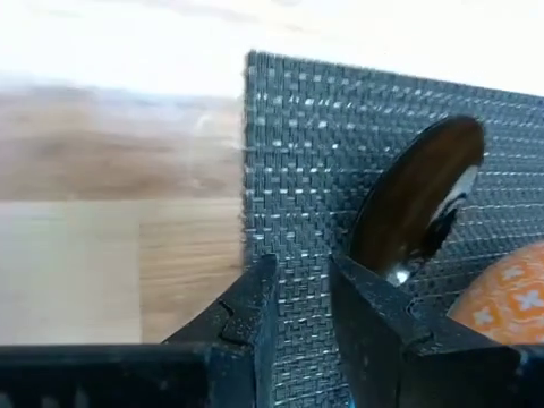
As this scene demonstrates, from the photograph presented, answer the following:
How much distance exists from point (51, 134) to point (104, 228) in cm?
2.7

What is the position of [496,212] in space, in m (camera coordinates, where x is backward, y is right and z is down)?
(-0.162, 0.100, 0.004)

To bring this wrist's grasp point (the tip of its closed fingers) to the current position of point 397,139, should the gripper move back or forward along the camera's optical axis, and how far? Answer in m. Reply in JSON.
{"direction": "forward", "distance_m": 0.025}

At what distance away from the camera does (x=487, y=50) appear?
148 millimetres

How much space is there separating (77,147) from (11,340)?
0.172 feet

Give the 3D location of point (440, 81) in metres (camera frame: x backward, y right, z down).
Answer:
(-0.139, 0.064, -0.047)

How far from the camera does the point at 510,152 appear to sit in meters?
0.161

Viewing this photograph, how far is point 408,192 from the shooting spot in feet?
0.367

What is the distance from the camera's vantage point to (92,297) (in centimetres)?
9.9

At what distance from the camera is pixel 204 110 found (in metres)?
0.105

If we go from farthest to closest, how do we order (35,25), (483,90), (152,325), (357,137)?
1. (483,90)
2. (357,137)
3. (152,325)
4. (35,25)

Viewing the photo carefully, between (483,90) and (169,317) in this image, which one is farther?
(483,90)

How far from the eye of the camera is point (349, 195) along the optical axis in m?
0.129

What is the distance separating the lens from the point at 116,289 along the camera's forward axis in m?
0.101

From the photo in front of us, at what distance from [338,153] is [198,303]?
6.6cm

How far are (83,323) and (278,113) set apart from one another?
3.23 inches

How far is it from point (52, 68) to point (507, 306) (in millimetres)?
141

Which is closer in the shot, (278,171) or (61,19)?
(61,19)

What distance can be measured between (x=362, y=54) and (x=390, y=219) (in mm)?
56

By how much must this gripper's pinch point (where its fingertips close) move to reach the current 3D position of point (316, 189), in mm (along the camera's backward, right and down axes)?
(-14, 5, -25)

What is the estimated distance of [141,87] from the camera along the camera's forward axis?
0.097 metres

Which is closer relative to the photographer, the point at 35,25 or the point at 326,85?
the point at 35,25

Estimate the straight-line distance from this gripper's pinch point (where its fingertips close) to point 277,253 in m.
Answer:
0.014

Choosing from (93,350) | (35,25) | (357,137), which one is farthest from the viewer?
(357,137)

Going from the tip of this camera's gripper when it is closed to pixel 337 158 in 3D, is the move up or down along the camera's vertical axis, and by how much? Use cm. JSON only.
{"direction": "up", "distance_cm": 3.6}

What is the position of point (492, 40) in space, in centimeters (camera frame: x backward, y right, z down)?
(-14.8, 8.9, -6.6)

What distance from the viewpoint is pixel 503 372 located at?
3.6cm
